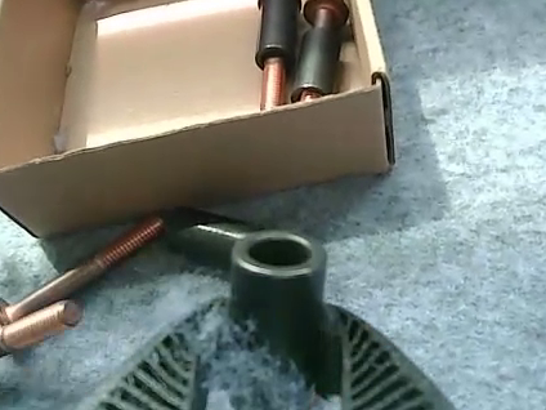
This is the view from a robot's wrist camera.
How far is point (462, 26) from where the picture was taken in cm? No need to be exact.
26
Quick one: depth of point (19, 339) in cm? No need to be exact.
20
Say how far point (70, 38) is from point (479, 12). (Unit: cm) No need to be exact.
20
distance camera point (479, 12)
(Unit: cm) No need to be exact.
26
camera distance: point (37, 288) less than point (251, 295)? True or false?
false
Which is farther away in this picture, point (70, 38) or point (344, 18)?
point (70, 38)
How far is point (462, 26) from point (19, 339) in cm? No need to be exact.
22
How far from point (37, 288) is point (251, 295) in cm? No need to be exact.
15
